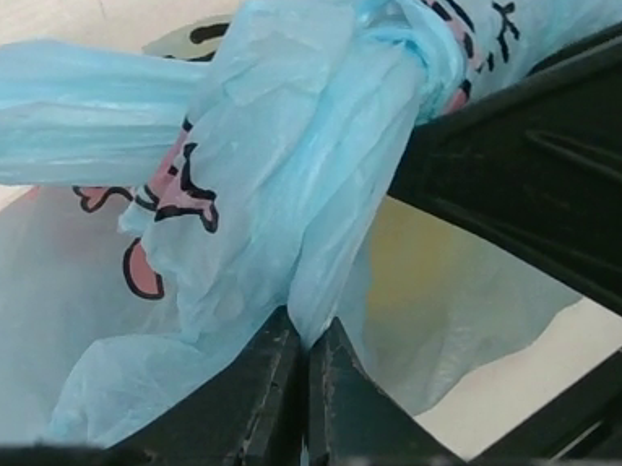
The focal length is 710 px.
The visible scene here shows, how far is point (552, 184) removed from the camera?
5.58 inches

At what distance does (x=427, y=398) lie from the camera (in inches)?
13.28

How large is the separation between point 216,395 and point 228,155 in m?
0.06

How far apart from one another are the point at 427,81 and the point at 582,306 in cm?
27.1

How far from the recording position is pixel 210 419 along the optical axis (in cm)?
8.7

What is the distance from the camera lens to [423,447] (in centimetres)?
7.8

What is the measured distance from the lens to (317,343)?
12.3 cm

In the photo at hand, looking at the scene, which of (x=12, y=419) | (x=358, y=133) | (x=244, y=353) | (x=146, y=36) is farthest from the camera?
(x=146, y=36)

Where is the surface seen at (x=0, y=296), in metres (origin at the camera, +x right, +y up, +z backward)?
(-0.132, -0.027, -0.302)

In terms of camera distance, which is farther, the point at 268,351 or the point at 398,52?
the point at 398,52

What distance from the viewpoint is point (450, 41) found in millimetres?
154

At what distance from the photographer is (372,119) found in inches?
5.37

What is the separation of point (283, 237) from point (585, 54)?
6.6 centimetres

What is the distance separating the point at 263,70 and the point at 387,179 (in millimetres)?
34

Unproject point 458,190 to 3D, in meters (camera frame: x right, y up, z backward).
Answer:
(0.032, 0.009, -0.152)

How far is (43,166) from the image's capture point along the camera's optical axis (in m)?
0.17

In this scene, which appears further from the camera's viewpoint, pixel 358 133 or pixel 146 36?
pixel 146 36

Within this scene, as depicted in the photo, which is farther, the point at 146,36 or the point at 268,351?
the point at 146,36

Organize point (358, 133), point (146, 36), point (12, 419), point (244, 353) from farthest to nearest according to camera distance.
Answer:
point (146, 36) → point (12, 419) → point (358, 133) → point (244, 353)

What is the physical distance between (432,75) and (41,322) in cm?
21.8

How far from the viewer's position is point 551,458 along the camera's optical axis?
14.42 inches

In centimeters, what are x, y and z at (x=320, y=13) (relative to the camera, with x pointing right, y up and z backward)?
(0.2, 4.7, -15.0)

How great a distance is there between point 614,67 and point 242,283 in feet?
0.26
